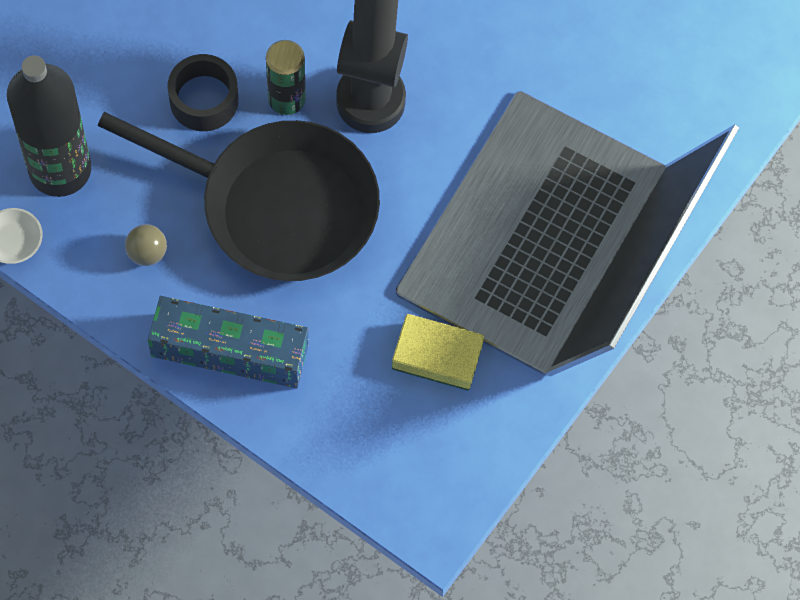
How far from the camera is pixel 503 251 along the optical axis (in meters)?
3.261

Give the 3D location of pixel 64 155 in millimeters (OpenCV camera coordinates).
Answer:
(-448, -193, 3173)

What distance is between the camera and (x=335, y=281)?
10.669 ft

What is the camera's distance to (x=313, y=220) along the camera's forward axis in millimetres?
3280

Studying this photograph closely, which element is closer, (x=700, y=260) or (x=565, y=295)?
(x=565, y=295)

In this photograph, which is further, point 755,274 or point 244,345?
point 755,274

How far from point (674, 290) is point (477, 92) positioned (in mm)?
742

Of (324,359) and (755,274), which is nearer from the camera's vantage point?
(324,359)

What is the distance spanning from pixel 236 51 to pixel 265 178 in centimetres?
20.4

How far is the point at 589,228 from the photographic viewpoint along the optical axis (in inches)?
129.04

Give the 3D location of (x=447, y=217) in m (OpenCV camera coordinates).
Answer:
(0.065, -0.114, 3.278)

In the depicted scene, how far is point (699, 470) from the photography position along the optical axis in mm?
3844

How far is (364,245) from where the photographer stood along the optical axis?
3.224 meters

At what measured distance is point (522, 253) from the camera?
3.260 meters

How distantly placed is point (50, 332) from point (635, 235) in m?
1.130

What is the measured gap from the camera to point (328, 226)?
10.751 feet

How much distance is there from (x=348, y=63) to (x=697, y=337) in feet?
3.296
